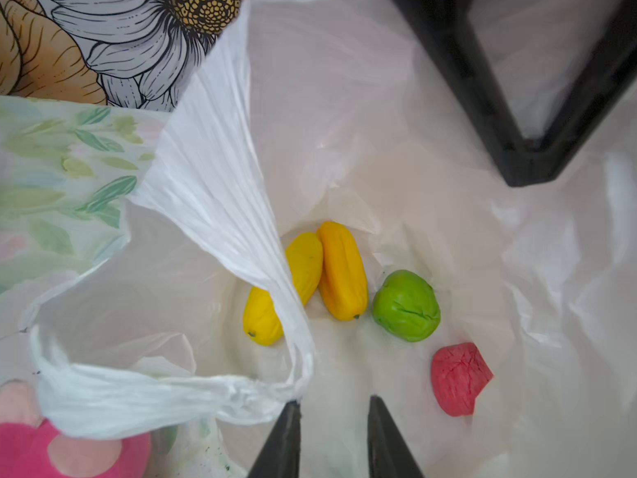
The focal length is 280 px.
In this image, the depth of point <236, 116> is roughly 0.103 m.
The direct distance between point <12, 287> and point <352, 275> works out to 0.295 m.
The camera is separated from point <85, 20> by 0.375 m.
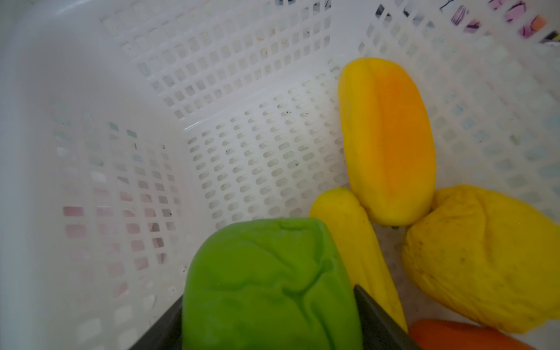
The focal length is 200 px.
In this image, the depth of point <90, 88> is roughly 0.131 m.
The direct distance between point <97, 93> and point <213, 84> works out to 0.083 m.
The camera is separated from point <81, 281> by 0.086 m.
